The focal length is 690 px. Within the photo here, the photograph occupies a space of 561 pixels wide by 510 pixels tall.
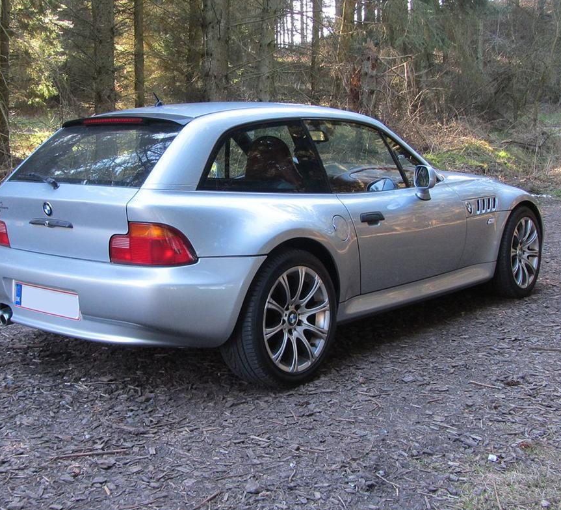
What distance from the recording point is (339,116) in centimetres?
454

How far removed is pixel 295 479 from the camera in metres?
2.86

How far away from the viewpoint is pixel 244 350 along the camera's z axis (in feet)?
11.9

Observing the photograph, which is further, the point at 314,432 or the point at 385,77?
the point at 385,77

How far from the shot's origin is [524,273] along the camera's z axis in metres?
5.66

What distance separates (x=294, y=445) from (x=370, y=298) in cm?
142

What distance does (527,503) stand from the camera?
2.70m

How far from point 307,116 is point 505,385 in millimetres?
1950

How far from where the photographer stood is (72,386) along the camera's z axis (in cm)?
382

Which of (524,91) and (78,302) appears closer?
(78,302)

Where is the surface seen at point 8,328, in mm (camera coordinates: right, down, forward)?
(-1953, 526, 4905)

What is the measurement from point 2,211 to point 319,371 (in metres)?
2.08

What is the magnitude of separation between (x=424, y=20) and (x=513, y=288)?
37.2 ft

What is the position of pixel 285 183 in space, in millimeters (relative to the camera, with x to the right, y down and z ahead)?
(26, -416, 3976)

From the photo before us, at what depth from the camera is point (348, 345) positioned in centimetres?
464

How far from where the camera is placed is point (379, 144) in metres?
4.74

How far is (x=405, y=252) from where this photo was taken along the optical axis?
4523 millimetres

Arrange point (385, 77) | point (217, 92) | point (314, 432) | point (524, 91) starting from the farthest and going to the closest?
point (524, 91)
point (385, 77)
point (217, 92)
point (314, 432)

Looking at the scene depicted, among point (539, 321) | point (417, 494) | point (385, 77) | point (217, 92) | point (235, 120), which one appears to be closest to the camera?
point (417, 494)

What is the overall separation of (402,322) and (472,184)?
1173mm

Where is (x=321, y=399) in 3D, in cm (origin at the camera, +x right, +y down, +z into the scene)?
(22, 76, 371)

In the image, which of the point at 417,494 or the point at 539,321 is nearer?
the point at 417,494

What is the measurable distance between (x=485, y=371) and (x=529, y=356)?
0.42m
